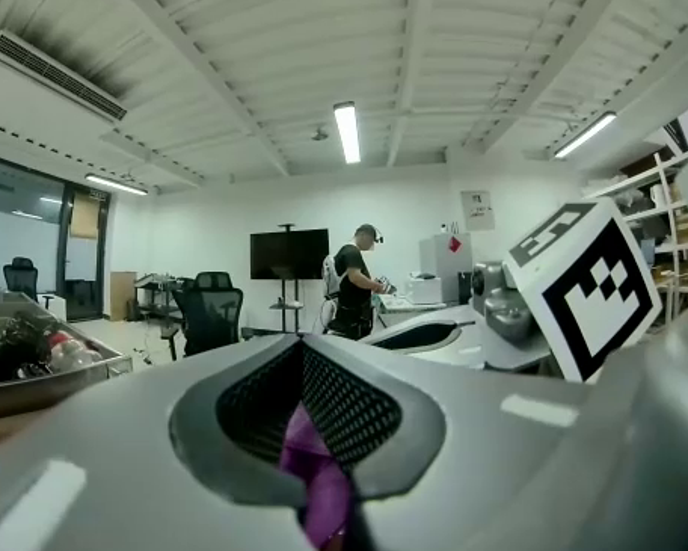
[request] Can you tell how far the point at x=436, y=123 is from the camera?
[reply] Roughly 252.1 centimeters
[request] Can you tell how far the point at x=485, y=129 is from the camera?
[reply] Roughly 267.7 centimeters
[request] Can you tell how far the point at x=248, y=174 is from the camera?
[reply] Roughly 344.8 centimeters
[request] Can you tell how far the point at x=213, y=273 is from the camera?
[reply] Roughly 190.3 centimeters
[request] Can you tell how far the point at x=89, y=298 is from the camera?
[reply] Roughly 267.8 centimeters
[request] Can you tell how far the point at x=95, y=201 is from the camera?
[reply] Roughly 247.8 centimeters
